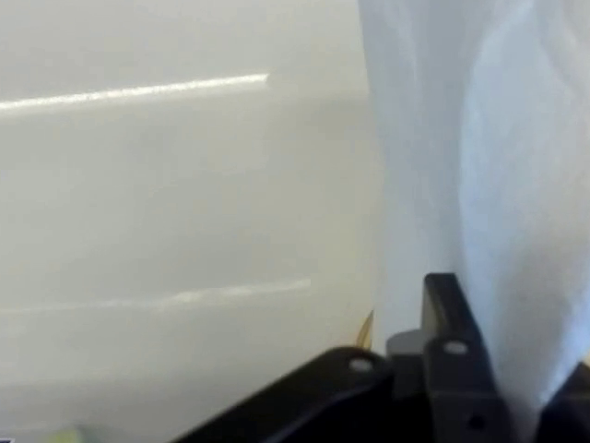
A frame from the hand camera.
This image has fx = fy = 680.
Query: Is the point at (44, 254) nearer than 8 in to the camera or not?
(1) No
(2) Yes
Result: 1
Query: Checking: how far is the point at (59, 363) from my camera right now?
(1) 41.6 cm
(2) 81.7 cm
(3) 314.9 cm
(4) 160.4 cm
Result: 1
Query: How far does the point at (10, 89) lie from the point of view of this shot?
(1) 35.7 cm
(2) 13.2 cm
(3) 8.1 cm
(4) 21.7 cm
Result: 1
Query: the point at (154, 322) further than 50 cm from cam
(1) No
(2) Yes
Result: 1
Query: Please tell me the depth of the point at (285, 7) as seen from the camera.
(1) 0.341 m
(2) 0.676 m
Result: 1
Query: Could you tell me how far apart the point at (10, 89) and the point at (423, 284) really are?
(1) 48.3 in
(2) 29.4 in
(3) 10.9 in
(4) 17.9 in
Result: 3
